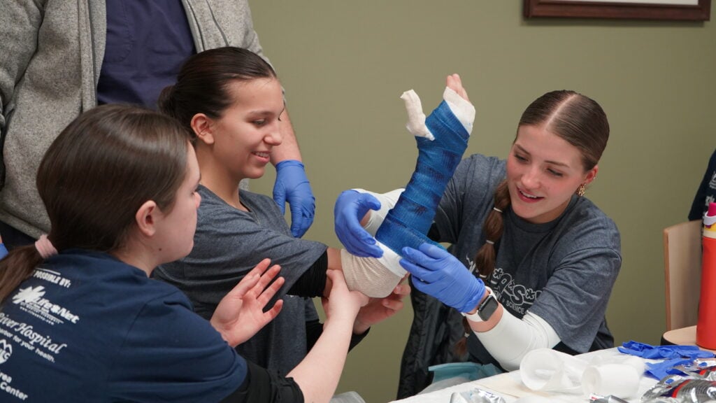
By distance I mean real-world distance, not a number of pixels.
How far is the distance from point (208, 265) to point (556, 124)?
2.57 ft

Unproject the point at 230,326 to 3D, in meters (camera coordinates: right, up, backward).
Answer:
(-0.21, -0.20, -1.25)

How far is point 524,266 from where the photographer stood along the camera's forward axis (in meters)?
1.69

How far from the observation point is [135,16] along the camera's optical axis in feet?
5.33

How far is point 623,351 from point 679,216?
76.5 inches

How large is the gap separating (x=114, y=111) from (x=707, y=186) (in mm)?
1922

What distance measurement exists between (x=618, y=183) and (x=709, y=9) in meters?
0.78

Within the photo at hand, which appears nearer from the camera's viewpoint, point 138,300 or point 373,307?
point 138,300

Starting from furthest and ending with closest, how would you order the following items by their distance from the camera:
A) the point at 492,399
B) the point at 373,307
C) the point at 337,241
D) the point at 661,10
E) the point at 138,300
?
1. the point at 661,10
2. the point at 337,241
3. the point at 373,307
4. the point at 492,399
5. the point at 138,300

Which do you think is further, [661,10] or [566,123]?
[661,10]

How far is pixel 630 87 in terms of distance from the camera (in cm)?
300

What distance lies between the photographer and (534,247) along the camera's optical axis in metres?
1.69

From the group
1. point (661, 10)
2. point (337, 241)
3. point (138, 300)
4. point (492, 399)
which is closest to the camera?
point (138, 300)

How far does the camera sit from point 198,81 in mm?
1360

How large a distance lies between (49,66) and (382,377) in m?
1.53

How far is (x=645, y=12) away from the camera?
9.53 ft

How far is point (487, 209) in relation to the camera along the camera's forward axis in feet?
5.85

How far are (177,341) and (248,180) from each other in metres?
1.18

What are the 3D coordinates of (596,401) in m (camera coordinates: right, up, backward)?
(0.37, -0.31, -1.18)

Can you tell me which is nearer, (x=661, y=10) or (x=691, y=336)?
(x=691, y=336)

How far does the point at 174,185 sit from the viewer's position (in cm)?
101

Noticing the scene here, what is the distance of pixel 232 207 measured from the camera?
135 cm

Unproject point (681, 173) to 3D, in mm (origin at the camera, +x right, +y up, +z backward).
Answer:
(1352, 118, -3207)
